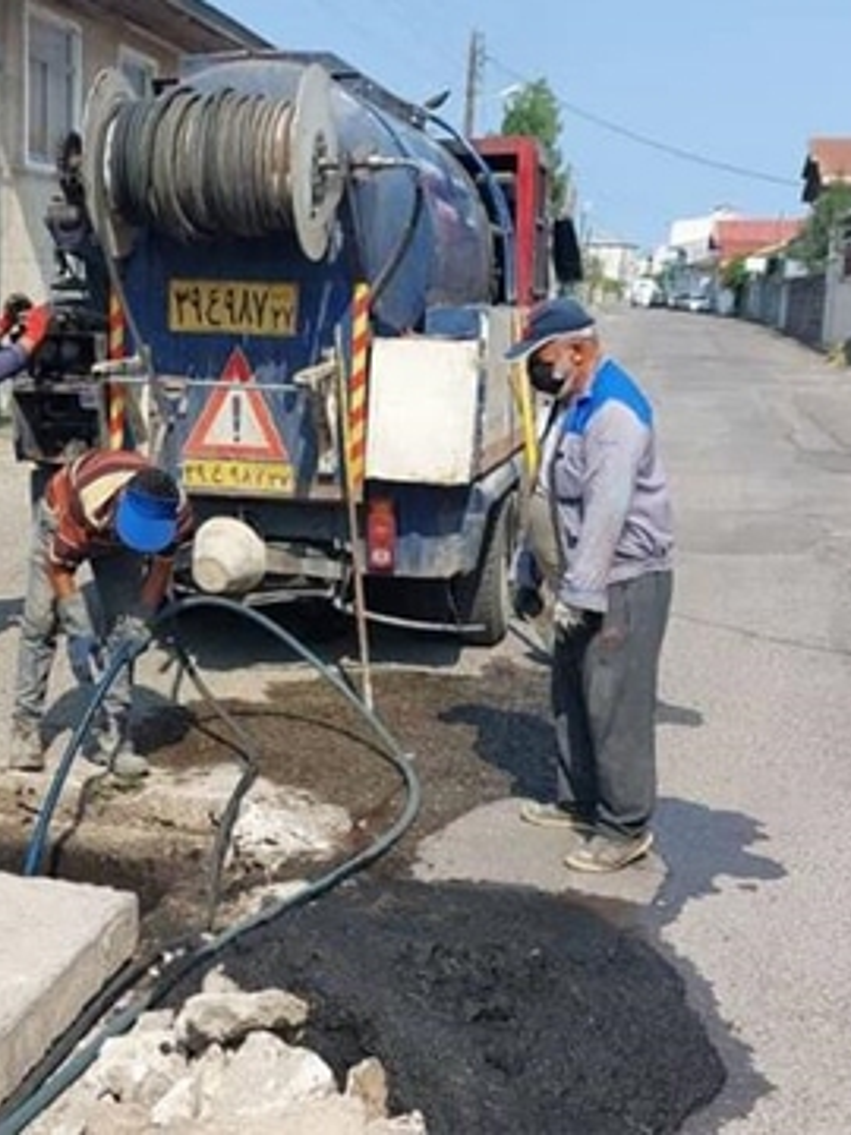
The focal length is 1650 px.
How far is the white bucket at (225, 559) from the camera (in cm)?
626.2
